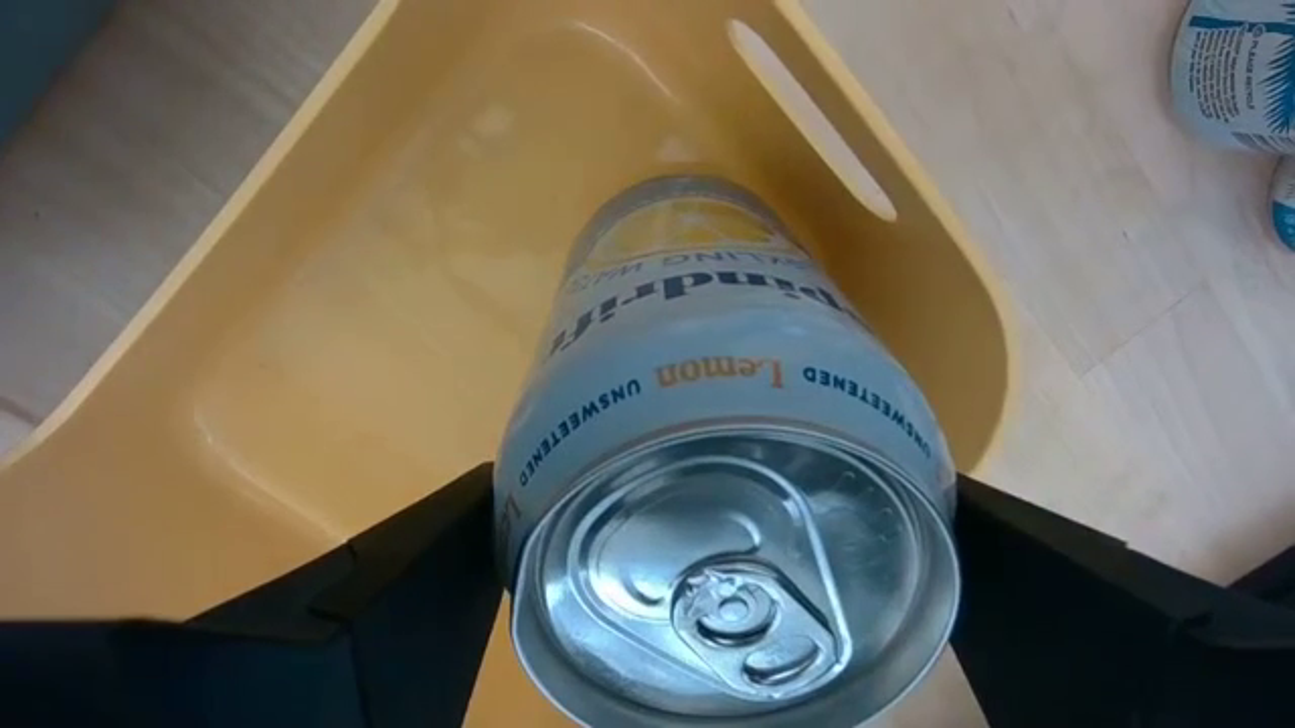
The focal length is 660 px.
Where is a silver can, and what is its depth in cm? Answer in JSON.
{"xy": [725, 466], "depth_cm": 7.5}
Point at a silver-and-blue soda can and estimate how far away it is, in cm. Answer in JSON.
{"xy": [1235, 47], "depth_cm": 15.7}
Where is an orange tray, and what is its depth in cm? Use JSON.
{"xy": [298, 391], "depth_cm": 19.3}
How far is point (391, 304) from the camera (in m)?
0.185
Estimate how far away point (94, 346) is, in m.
0.186
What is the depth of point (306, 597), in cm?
6.1
